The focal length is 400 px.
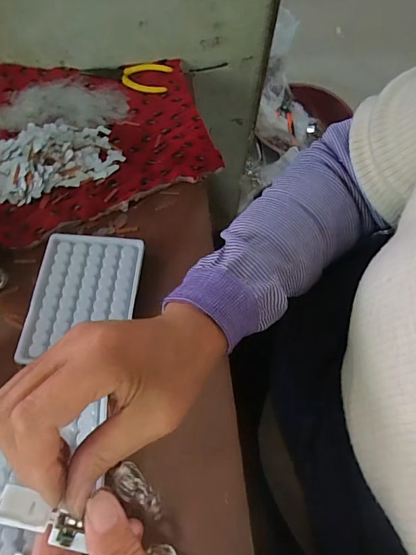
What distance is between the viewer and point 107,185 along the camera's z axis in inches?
17.06

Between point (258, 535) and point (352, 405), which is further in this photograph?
point (258, 535)

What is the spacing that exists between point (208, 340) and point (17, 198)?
11.42 inches

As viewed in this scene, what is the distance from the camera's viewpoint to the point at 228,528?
29.4 centimetres

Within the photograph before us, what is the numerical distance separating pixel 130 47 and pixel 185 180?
0.22 m

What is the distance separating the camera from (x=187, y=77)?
53.9cm

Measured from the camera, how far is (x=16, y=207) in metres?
0.41

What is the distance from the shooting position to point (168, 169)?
0.45 metres

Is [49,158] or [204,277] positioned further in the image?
[49,158]

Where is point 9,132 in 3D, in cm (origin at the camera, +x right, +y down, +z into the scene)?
(-24.3, -17.7, 46.4)

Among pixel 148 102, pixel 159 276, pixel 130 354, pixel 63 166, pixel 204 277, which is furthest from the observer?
pixel 148 102

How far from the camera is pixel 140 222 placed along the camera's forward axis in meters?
0.42

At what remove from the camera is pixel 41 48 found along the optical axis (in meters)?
0.49

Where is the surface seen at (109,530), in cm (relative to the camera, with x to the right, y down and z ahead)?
(-4.9, 12.5, 19.9)

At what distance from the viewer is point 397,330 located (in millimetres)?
252

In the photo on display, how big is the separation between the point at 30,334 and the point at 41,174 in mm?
181

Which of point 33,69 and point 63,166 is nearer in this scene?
point 63,166

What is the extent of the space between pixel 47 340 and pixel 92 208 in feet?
0.48

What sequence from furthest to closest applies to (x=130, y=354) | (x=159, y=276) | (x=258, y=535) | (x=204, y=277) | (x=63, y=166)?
(x=63, y=166) → (x=159, y=276) → (x=258, y=535) → (x=204, y=277) → (x=130, y=354)

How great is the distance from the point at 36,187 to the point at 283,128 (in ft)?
4.17

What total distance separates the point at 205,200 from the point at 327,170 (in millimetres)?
147

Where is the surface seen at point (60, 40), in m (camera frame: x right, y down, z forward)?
(-0.190, -0.304, 0.489)

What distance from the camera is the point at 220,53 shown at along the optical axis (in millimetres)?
545
